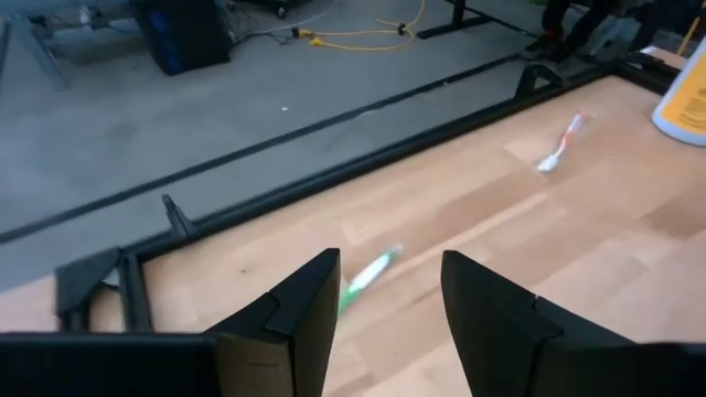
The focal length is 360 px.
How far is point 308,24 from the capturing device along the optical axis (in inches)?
122.78

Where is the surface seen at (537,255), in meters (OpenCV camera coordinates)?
(0.206, 0.060, 0.403)

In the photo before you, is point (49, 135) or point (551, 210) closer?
point (551, 210)

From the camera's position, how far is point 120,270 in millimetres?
371

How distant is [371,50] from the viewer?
108.41 inches

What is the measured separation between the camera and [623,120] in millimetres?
579

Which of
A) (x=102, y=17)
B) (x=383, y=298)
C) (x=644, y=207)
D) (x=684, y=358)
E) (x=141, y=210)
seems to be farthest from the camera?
(x=102, y=17)

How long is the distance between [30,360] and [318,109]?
224.3cm

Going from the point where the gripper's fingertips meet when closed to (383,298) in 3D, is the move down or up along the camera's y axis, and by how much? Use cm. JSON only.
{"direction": "down", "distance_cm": 8.0}

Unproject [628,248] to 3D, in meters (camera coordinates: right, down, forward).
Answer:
(0.313, 0.054, 0.406)

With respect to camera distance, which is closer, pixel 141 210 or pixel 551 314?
pixel 551 314

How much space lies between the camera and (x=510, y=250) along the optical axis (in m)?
0.407

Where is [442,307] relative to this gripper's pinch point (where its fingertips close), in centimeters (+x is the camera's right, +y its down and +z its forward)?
(7.8, 8.7, 25.2)

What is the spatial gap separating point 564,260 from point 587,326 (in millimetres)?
388

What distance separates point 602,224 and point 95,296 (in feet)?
1.903

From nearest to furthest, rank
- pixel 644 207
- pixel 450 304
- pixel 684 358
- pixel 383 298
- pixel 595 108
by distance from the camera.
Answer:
pixel 684 358 < pixel 450 304 < pixel 383 298 < pixel 644 207 < pixel 595 108

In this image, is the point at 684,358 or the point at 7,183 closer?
the point at 684,358

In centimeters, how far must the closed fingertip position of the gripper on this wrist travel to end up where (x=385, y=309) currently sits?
26.8

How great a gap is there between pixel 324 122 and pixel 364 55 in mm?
924

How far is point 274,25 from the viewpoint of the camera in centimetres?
310.6

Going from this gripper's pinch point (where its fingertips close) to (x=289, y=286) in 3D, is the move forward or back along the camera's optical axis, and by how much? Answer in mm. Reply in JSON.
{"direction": "back", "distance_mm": 32}

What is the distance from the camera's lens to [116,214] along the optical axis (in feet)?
5.322

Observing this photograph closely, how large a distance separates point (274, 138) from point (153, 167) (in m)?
0.637

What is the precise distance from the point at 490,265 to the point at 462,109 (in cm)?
194.7

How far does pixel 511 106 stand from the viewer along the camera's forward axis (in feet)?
1.930

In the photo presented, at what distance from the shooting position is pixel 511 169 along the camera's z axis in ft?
1.649

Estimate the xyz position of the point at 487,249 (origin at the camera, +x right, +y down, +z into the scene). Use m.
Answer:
(0.150, 0.055, 0.409)
